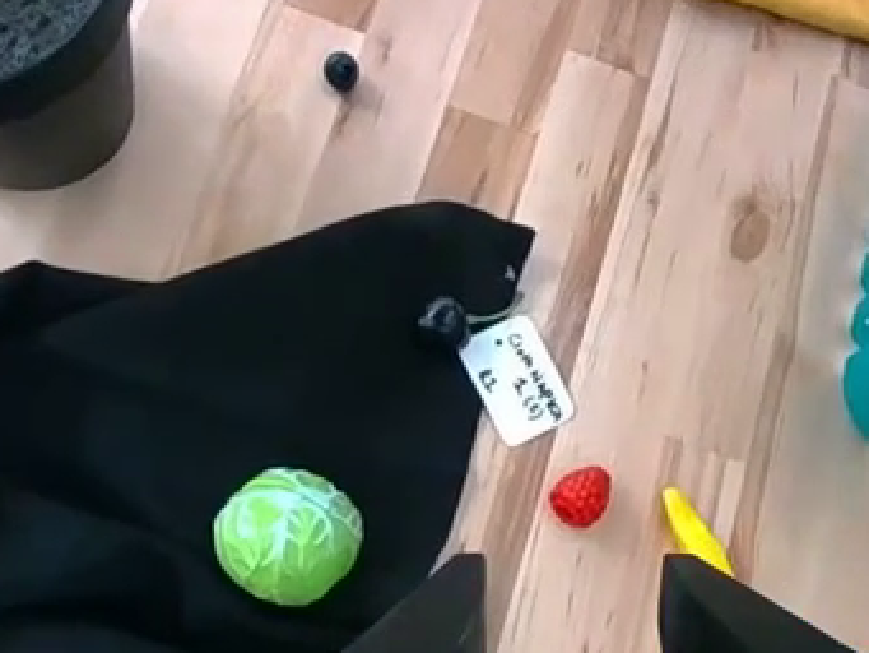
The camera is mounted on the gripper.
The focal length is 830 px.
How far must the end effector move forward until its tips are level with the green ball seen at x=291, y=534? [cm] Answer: Around 16.3 centimetres
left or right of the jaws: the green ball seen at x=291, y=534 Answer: Left
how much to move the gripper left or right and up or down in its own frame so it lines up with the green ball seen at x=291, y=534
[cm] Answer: Left 8.7 centimetres, down 6.9 centimetres
